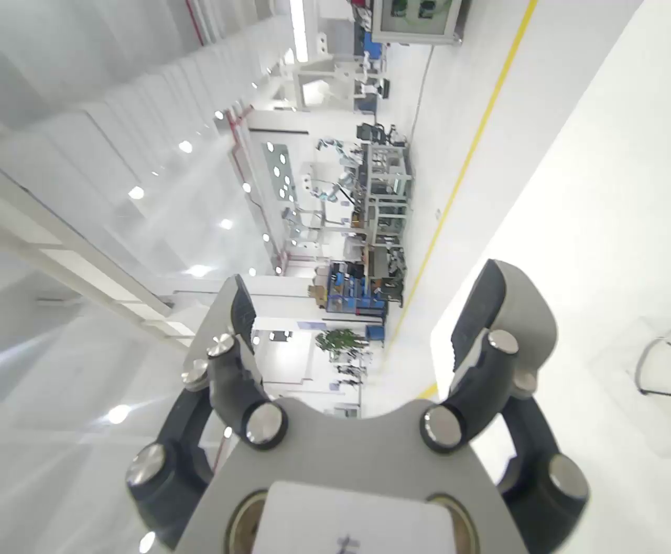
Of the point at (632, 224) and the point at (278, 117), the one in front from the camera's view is the point at (632, 224).
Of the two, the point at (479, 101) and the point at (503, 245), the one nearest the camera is the point at (503, 245).
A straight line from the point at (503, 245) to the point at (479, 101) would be 2.10 metres long.
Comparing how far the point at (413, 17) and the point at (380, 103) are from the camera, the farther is the point at (380, 103).
